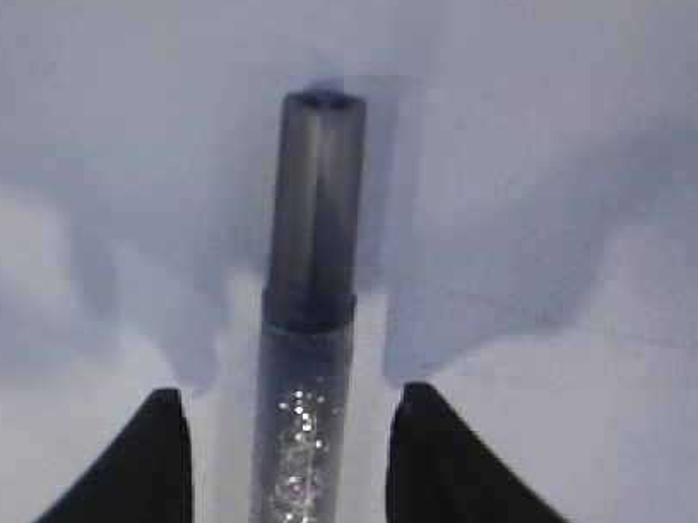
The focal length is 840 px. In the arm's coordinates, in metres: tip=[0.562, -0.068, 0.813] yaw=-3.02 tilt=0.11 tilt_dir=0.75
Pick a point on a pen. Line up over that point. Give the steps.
Pen: pixel (307, 440)
Going straight down, the gripper lands at: (286, 385)
Error right in the image ≈ 0.003 m
Error up in the image ≈ -0.009 m
Image right, in the arm's axes = (cos(yaw), sin(yaw)) = (cos(-3.02), sin(-3.02)) = (-0.993, -0.121)
Image up, in the arm's axes = (-sin(yaw), cos(yaw)) = (0.121, -0.993)
Move = error right × image right + error up × image up = 0.003 × (-0.993, -0.121) + (-0.009) × (0.121, -0.993) = (-0.004, 0.009) m
New position = tip + move = (0.562, -0.068) + (-0.004, 0.009) = (0.558, -0.059) m
Distance to move = √((-0.004)² + 0.009²) = 0.010 m
Lined up before moving (within 0.02 m)? 0.010 < 0.02, so yes
